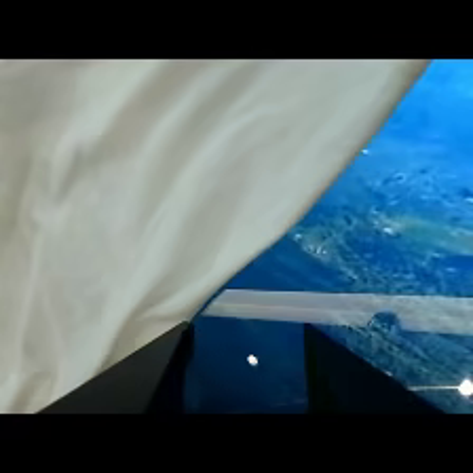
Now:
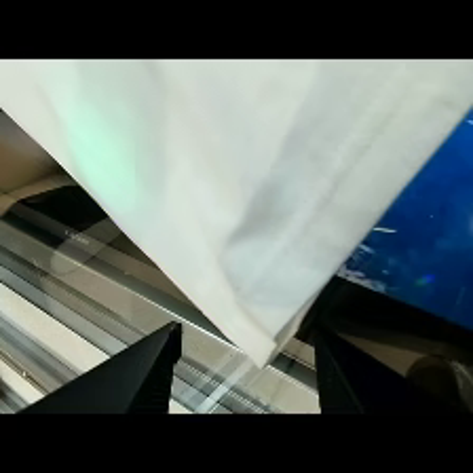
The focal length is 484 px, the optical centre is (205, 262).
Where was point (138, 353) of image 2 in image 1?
on the gripper
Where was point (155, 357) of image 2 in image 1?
on the gripper
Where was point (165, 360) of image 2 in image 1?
on the gripper
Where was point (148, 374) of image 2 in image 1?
on the gripper
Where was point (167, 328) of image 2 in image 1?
on the gripper
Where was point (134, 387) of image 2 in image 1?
on the gripper
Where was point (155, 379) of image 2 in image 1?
on the gripper
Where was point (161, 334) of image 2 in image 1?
on the gripper
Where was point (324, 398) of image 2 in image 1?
on the gripper
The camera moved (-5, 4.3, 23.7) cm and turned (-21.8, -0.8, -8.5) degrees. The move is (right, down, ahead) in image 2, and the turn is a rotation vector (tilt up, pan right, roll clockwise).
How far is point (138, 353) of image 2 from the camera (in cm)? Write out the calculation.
Same point in image 1: it moves with the camera, so can't triangulate
Depth ≈ 13.5 cm
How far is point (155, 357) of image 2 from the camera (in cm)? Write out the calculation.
Same point in image 1: it moves with the camera, so can't triangulate
Depth ≈ 13.3 cm
